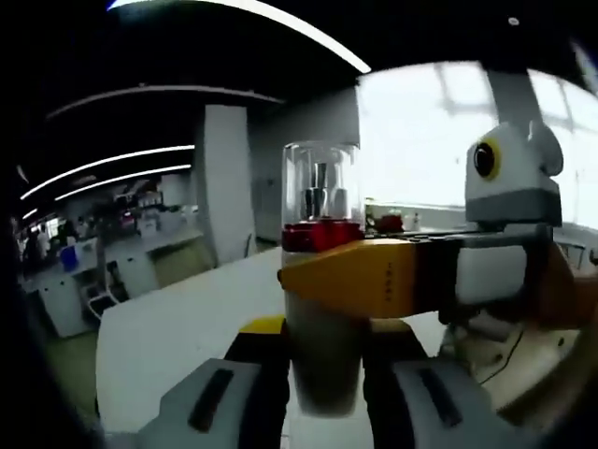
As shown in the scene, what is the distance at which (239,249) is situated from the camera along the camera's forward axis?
114.80 inches

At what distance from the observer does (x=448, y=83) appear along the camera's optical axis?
4.483 feet

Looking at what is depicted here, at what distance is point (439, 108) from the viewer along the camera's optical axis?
1.563 meters

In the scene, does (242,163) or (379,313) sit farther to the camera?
(242,163)

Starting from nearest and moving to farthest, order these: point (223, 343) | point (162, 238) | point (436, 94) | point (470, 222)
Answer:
point (470, 222), point (223, 343), point (436, 94), point (162, 238)

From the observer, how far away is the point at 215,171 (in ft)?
7.837

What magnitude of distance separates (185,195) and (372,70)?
556.2cm

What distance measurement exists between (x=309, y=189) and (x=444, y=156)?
226.4 centimetres

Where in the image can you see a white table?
(159,346)

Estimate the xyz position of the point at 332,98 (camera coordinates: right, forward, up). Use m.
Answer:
(0.195, 2.339, 1.847)

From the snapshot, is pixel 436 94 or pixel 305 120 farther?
pixel 305 120

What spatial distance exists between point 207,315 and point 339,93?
2840 mm

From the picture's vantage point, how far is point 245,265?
115.3cm

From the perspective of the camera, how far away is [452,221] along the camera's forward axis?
5.806ft

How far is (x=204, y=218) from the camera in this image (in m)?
2.571

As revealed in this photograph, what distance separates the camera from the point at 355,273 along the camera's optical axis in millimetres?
71

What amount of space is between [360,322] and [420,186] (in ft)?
7.468

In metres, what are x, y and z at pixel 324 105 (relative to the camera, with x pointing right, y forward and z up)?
(0.092, 2.438, 1.792)
